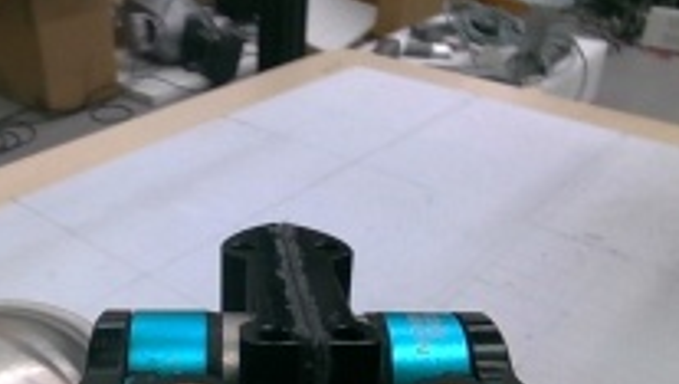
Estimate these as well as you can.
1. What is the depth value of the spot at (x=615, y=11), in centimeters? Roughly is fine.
407
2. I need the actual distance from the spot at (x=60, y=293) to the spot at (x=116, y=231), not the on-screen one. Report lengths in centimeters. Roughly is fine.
7
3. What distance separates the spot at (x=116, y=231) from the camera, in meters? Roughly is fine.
0.42
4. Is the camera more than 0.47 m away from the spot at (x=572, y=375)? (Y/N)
N.
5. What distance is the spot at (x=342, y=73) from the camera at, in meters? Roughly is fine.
0.73
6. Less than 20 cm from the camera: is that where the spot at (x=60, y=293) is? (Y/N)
N.
